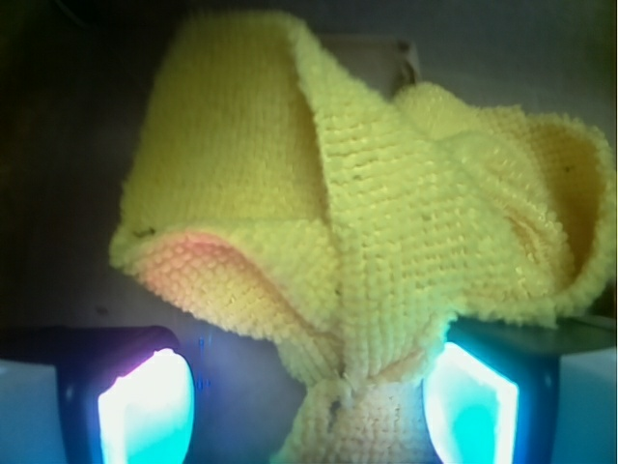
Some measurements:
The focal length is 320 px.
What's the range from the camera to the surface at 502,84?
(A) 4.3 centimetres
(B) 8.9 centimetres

B

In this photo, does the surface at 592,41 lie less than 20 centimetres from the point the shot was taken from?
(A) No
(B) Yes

B

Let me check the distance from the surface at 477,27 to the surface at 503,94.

2.1 centimetres.

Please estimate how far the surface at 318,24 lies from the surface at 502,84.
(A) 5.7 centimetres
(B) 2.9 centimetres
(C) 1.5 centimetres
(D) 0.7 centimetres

A

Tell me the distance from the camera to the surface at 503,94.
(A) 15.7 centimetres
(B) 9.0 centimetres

B

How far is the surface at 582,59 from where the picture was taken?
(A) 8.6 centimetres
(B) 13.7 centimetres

A

